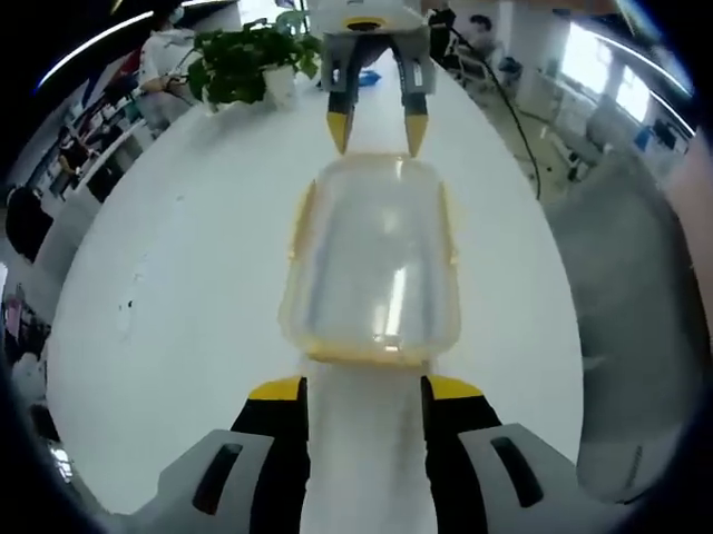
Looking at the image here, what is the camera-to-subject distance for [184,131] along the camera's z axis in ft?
1.756

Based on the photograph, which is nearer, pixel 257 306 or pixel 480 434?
pixel 480 434

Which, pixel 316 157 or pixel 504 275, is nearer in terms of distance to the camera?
pixel 504 275

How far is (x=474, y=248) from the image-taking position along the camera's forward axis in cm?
23.6

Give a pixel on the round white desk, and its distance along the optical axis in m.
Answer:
(178, 289), 0.224 m

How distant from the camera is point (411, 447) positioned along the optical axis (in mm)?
144

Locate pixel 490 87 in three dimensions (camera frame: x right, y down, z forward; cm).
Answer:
(203.1, -286.2, 252.7)

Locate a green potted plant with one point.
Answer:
(244, 62)

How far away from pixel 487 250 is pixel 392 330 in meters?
0.138

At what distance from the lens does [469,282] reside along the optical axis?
0.217m

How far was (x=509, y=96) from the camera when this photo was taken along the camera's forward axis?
2.316m

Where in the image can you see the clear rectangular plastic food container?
(373, 261)

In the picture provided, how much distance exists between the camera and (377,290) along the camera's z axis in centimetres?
21.3

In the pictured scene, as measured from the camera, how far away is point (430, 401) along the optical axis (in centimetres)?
8.2

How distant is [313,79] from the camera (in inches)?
24.37

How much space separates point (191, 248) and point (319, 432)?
0.270 metres

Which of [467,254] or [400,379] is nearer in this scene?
[400,379]

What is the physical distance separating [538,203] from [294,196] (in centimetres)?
35.1

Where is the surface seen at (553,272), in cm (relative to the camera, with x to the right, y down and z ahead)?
(22.7, 0.6, 21.6)

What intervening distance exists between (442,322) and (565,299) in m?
0.164
